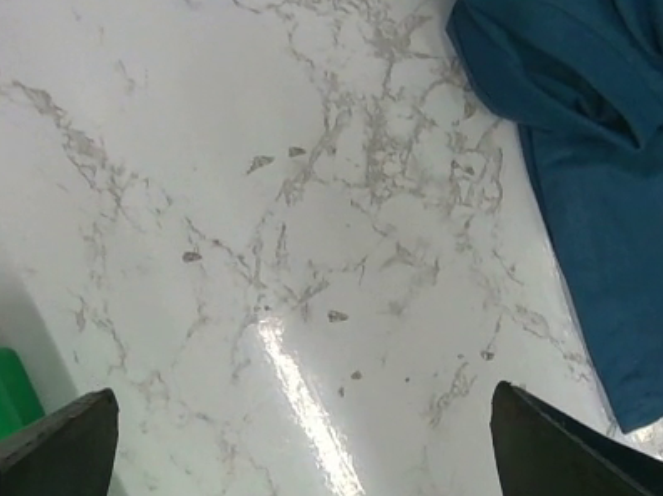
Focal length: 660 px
Input: If you kept only the pixel columns with index above width / 2, would the part of the green bin @ <15, 384> still be visible? Format: JSON
Output: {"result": "no"}
Input: Right or left: which direction should I push the green bin @ <15, 384> to widen its gap from the photo's centre line? Format: JSON
Output: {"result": "left"}
